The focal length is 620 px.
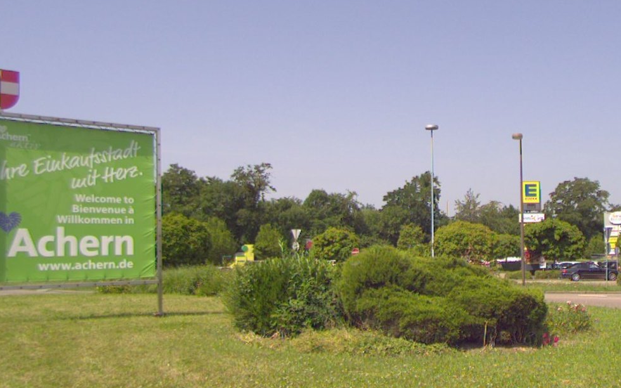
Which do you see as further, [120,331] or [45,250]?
[45,250]

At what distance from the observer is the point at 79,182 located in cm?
1148

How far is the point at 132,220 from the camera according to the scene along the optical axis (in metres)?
11.8

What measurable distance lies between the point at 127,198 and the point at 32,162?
1524mm

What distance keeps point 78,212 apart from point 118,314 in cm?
179

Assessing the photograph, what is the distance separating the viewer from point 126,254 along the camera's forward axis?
11.7 m

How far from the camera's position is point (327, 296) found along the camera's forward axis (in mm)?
9749

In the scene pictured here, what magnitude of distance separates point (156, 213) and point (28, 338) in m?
3.63

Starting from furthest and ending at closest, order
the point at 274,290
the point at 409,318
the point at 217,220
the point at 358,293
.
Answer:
the point at 217,220, the point at 274,290, the point at 358,293, the point at 409,318

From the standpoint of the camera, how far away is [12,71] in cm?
1113

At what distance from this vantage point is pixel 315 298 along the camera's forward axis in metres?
10.0

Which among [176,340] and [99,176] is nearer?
[176,340]

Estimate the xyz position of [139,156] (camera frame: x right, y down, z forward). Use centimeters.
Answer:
(-297, -61, 1196)

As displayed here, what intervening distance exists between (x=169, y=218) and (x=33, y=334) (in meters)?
44.4

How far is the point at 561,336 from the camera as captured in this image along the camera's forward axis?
8.89m

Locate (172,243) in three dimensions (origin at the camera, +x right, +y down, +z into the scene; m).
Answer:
(-10.51, 3.86, 51.76)

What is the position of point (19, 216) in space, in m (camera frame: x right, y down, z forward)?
(-4.56, 0.38, 11.03)

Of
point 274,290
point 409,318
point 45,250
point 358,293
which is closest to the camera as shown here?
point 409,318

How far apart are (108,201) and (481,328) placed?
687 cm

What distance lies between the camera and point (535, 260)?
53.5m

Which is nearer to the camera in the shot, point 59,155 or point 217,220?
point 59,155

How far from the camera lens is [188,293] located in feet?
55.8

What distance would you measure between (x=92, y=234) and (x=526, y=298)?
7.40 m
